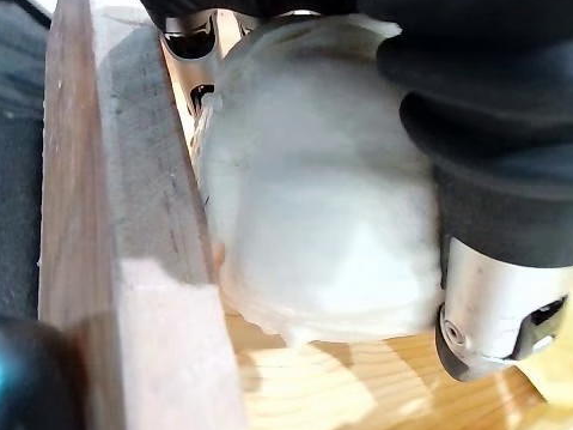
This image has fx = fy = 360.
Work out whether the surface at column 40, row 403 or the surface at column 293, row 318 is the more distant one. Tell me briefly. Farther: the surface at column 293, row 318
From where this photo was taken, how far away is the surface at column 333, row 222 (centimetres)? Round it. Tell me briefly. Estimated at 8 centimeters.
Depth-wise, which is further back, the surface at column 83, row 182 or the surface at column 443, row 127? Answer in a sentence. The surface at column 83, row 182 is the more distant one.
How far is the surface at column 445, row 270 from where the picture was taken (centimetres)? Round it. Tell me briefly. Around 8 centimeters.
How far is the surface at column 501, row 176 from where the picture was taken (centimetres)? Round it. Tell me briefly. About 5 centimeters from the camera.
